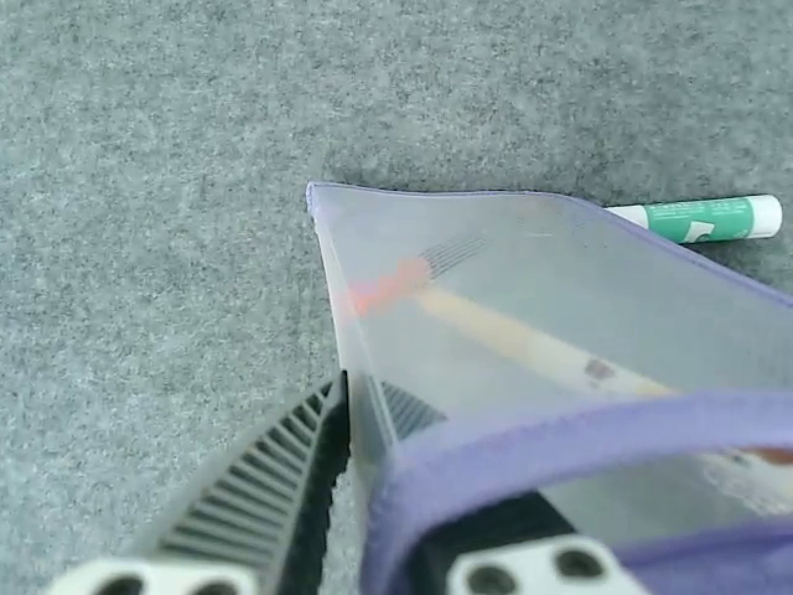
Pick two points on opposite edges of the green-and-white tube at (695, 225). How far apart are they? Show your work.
Actual size: about 1.8 cm
Edge pixels: (694, 201), (697, 241)
Size in the image = sqrt((697 - 694)^2 + (241 - 201)^2) = 40 px
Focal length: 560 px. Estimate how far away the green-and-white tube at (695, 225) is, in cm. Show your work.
Depth = focal length * actual size / size in the image = 560 * 1.8 / 40 = 25.2 cm
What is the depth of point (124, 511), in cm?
27.6
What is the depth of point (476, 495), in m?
0.087
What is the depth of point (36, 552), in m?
0.277
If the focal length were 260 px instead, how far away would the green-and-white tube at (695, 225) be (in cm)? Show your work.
Depth = focal length * actual size / size in the image = 260 * 1.8 / 40 = 11.7 cm
